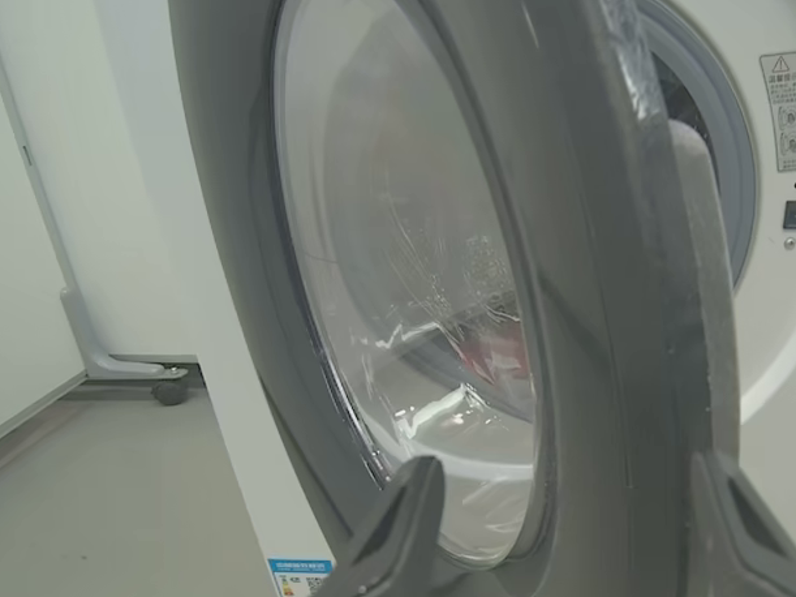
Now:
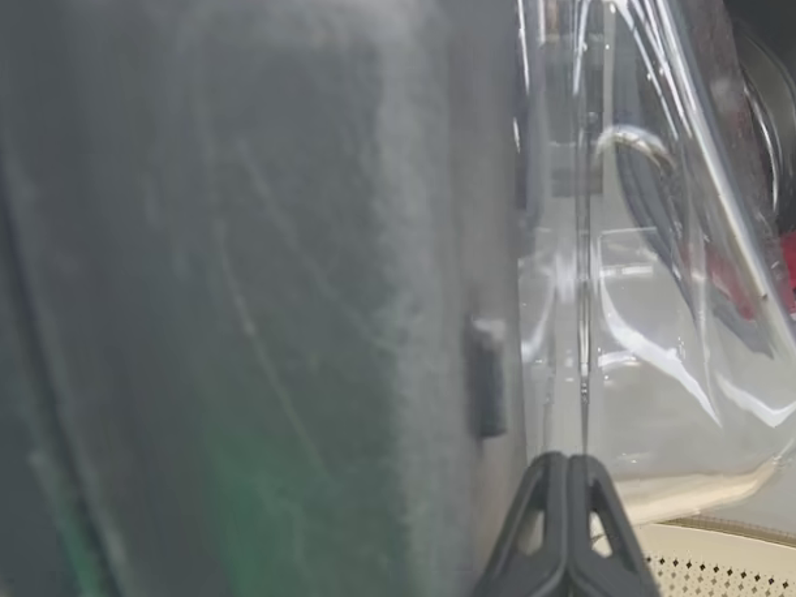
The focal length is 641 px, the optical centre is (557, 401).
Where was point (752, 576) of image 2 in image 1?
out of view
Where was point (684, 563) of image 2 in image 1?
out of view
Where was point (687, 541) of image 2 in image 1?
out of view
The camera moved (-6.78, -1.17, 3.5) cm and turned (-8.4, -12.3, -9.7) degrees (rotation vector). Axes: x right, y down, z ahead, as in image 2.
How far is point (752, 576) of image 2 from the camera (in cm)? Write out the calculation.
Match in image 1: out of view, so can't triangulate
Estimated depth ≈ 51.0 cm
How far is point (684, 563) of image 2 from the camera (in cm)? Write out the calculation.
Match in image 1: out of view, so can't triangulate
Estimated depth ≈ 52.3 cm
